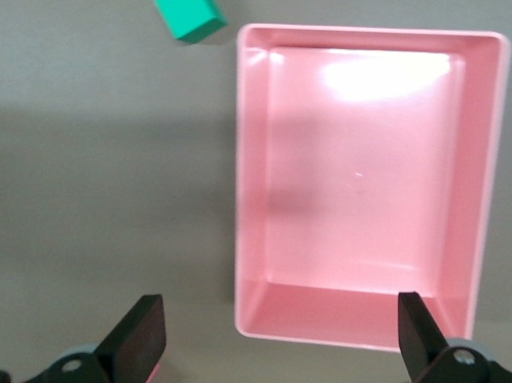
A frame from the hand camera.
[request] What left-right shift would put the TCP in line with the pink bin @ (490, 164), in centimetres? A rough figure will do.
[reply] 18 cm to the right
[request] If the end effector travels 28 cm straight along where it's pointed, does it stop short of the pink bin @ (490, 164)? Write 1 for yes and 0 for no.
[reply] 0
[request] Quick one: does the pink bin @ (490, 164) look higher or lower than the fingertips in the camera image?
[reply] higher
